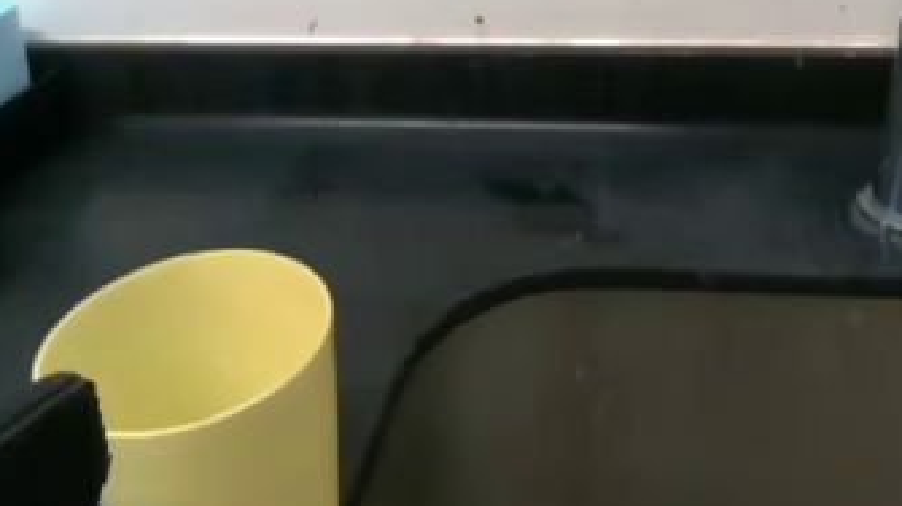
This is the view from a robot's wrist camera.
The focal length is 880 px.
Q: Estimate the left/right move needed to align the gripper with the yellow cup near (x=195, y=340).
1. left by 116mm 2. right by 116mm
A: 1. left by 116mm
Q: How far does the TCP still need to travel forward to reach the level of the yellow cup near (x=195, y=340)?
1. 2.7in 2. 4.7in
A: 2. 4.7in
